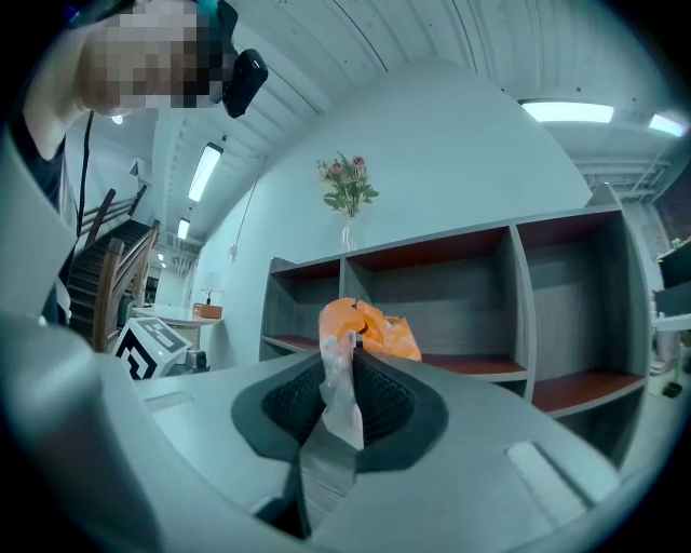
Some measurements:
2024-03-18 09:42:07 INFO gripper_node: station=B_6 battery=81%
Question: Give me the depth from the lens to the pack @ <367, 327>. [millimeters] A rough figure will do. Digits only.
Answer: 109

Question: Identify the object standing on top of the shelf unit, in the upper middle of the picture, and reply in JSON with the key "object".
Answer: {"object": "vase of flowers"}

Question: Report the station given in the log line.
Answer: The station is B_6.

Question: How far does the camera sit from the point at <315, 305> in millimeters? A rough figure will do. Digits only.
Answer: 534

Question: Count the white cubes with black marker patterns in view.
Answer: There is one white cube with black marker patterns.

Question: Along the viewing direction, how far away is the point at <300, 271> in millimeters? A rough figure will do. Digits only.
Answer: 470

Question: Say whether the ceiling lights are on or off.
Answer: Switched on

